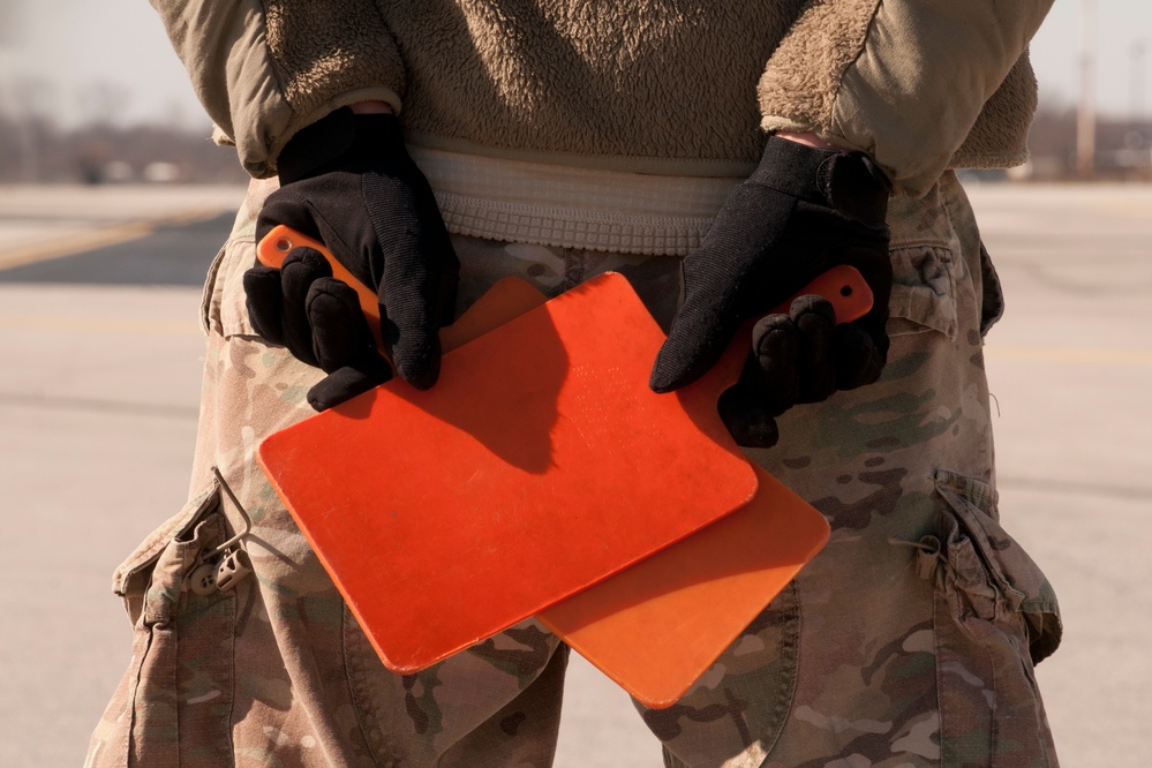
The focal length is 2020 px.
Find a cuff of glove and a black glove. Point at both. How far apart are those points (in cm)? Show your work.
Cuff of glove: at (826, 178), depth ≈ 114.5 cm
Black glove: at (776, 266), depth ≈ 114.5 cm
Gap in the image plane ≈ 5.8 cm
Depth gap = 114.5 - 114.5 = 0.0 cm
Straight-line distance = √(gap in the image plane² + depth gap²) = √(5.8² + 0.0²) = 5.8 cm
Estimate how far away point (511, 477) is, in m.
1.168
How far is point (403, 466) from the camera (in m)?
1.167
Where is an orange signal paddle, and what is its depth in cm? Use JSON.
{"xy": [516, 476], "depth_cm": 116.8}
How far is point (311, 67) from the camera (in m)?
1.190
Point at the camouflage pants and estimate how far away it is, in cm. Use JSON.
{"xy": [767, 701], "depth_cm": 124.2}
